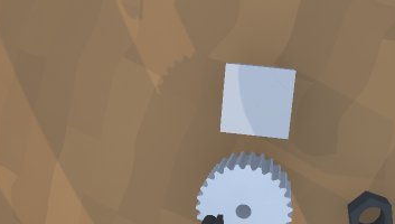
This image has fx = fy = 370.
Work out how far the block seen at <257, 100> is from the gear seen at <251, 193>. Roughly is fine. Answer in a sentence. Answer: The block seen at <257, 100> and the gear seen at <251, 193> sit about 4 cm from each other.
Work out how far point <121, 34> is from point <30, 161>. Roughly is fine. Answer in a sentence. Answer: Point <121, 34> and point <30, 161> sit about 9 cm from each other.
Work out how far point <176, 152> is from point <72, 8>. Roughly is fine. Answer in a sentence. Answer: Point <176, 152> and point <72, 8> sit about 9 cm from each other.
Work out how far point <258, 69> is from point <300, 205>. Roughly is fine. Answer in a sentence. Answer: Point <258, 69> and point <300, 205> sit about 7 cm from each other.
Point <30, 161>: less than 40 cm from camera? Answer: yes
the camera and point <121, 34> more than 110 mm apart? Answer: yes
